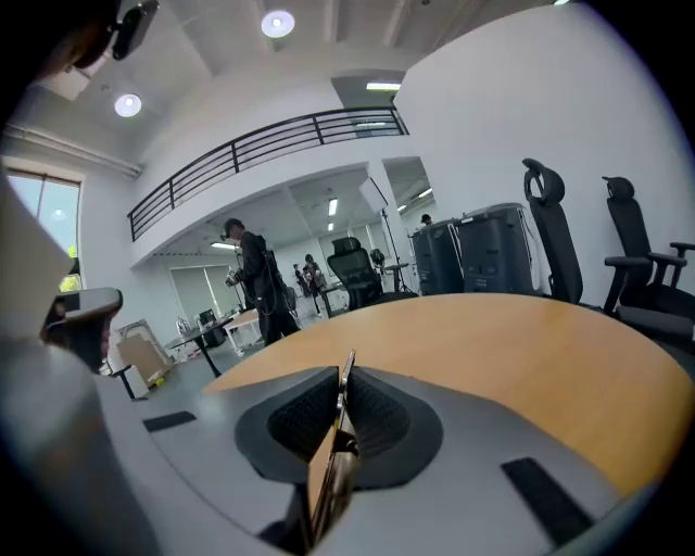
Operator: From the camera, how far is point 308,150?
(a) 110 cm
(b) 889 cm
(c) 443 cm
(d) 221 cm
Robot: d
Operator: Compute the depth difference, point 445,215 minus point 468,180.
(a) 68 cm
(b) 48 cm
Robot: a
Operator: What distance is point 252,349 from the camera at?
(a) 268 cm
(b) 517 cm
(c) 996 cm
Robot: a
Operator: distance camera point 354,139
(a) 145 cm
(b) 60 cm
(c) 226 cm
(d) 93 cm
Robot: c
